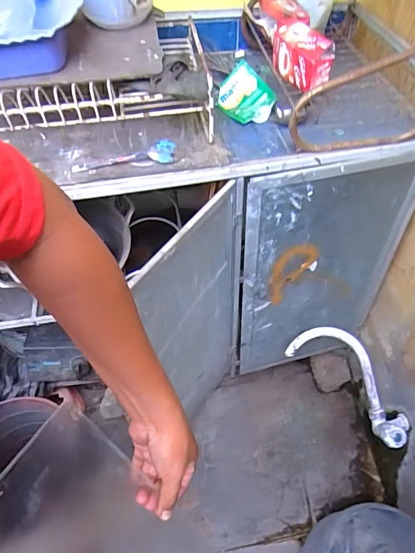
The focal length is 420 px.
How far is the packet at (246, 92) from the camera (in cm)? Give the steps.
Edge pixels: (225, 78), (267, 120)
Actual size ~ 10.8 cm
Size in pixels = sqrt((267 - 225)**2 + (120 - 78)**2) = 59 px
Distance = focal length * actual size / size in pixels = 420 * 10.8 / 59 = 76.9 cm
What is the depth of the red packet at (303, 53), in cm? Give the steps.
Edge pixels: (303, 23), (303, 93)
Actual size ~ 11.5 cm
Size in pixels = 93 - 23 = 70 px
Distance = focal length * actual size / size in pixels = 420 * 11.5 / 70 = 69.0 cm
